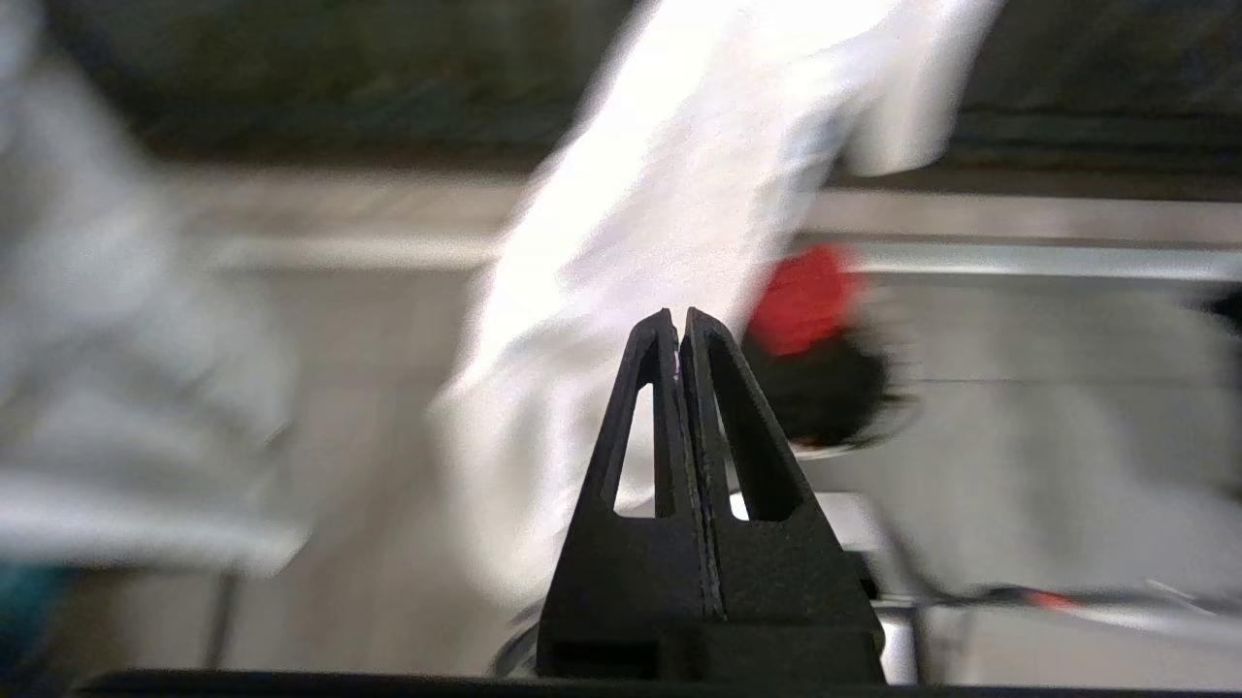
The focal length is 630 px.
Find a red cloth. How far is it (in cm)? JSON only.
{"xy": [803, 306], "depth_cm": 102.8}
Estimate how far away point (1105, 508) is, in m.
1.314
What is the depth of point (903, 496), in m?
1.302
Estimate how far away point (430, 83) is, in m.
1.025
